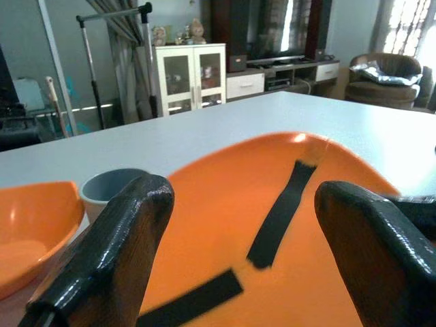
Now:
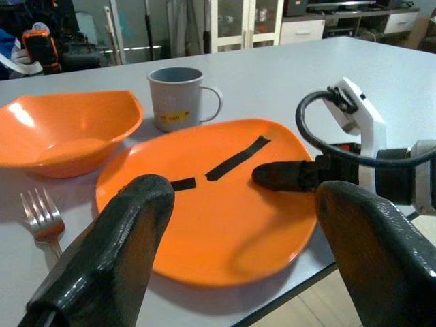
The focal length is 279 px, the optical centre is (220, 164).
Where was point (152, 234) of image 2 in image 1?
on the gripper
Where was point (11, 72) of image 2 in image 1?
out of view
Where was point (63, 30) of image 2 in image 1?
[0, 102]
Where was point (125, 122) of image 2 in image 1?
[65, 216]
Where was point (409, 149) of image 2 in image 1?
hidden
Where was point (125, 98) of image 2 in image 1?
[64, 188]
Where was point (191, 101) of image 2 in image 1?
hidden
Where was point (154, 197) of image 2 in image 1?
on the gripper
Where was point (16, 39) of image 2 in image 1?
out of view
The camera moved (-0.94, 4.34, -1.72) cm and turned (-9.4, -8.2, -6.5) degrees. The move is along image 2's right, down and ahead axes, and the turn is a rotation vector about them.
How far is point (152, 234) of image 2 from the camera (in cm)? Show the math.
Match in image 1: it moves with the camera, so can't triangulate
Estimated depth ≈ 8.3 cm
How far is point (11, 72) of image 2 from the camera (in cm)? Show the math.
Match in image 1: out of view, so can't triangulate
Estimated depth ≈ 68.7 cm
